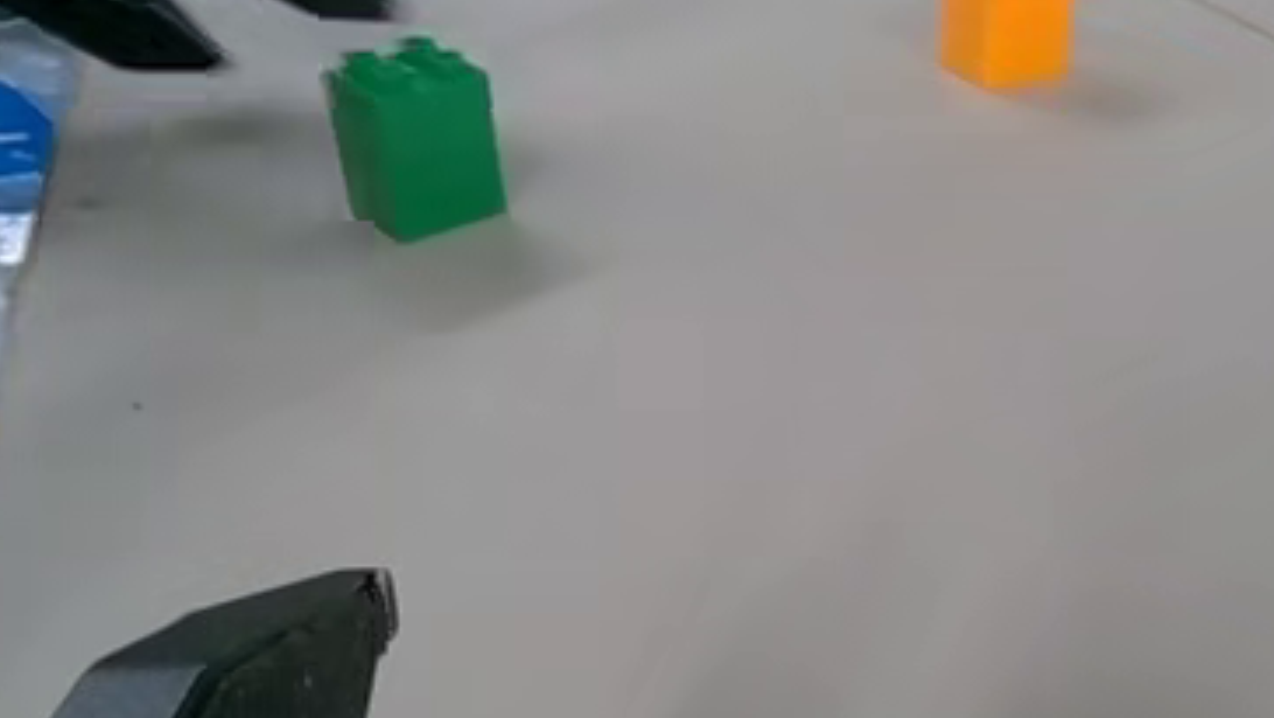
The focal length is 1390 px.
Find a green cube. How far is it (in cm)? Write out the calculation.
Pixel: (414, 113)
Edges: (399, 49), (437, 231)
Size in the image = √((437 − 399)² + (231 − 49)²) = 186 px
Actual size ≈ 4.6 cm
Distance = focal length × actual size ÷ size in the image = 1390 × 4.6 ÷ 186 = 34.4 cm
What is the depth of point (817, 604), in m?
0.241
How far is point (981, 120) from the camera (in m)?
0.431
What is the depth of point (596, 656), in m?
0.231
